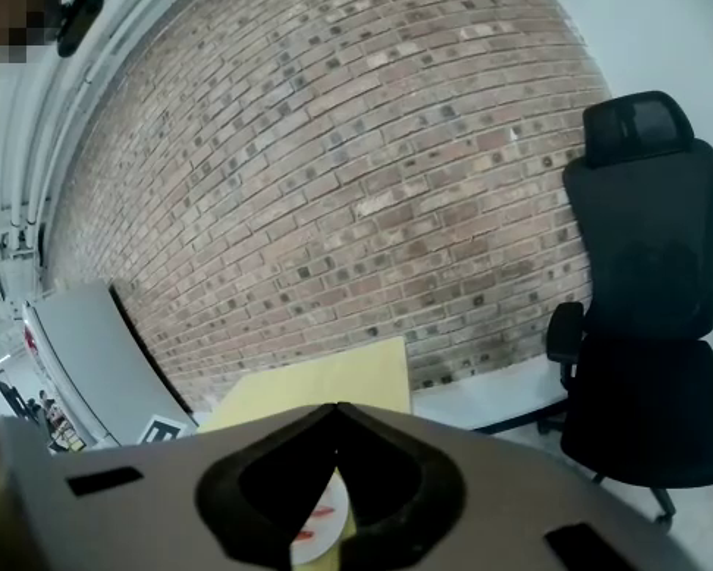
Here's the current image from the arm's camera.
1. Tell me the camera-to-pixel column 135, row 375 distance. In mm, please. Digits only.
933
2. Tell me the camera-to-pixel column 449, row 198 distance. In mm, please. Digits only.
623
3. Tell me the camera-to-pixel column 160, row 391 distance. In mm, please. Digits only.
1054
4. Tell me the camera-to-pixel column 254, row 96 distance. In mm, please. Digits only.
576
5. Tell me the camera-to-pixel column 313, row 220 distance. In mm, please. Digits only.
700
